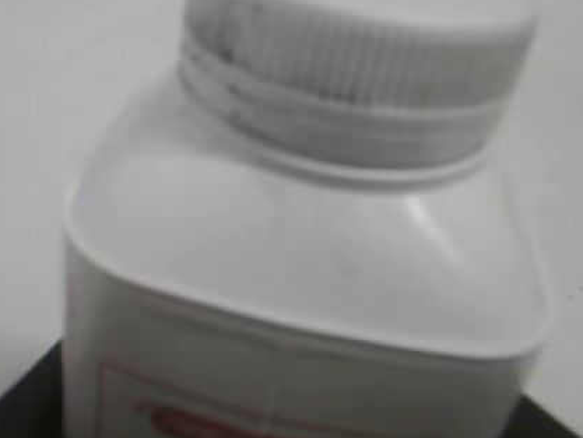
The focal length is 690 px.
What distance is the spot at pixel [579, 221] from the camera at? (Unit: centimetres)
28.7 cm

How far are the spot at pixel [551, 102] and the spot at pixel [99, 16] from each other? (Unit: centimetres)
25.9 cm

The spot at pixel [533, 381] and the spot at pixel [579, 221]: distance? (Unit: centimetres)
10.0 cm

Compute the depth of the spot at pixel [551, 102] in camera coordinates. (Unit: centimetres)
38.4 cm

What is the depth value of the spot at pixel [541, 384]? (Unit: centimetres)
20.9 cm

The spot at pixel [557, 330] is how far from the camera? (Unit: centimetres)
23.0 cm

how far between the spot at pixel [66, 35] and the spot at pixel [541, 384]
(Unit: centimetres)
28.7 cm

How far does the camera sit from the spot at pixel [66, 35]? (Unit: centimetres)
36.1 cm

